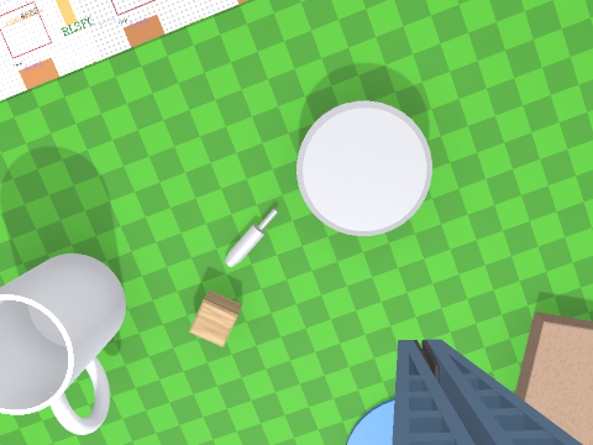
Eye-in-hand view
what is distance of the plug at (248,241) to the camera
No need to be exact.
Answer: 45 cm
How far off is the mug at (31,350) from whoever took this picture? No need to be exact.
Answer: 45 cm
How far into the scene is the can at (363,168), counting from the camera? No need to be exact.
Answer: 41 cm
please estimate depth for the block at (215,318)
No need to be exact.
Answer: 45 cm
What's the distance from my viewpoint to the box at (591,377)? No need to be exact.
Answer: 45 cm
